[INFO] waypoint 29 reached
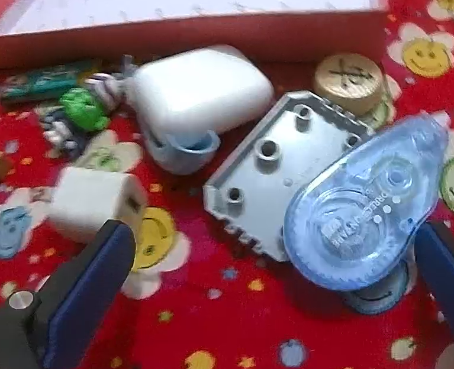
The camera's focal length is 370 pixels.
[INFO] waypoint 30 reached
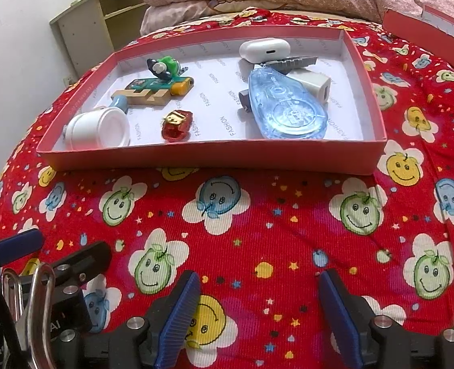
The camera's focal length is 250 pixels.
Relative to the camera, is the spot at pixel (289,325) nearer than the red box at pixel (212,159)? Yes.
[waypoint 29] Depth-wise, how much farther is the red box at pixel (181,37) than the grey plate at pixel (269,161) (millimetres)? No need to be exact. 24 millimetres.
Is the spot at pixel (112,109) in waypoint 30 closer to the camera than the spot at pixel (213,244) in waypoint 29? No.
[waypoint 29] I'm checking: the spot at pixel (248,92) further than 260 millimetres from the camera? No.
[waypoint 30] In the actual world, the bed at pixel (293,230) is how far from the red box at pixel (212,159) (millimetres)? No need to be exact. 62 millimetres.
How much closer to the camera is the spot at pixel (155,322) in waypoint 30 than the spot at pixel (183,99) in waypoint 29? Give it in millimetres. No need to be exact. 61 millimetres.
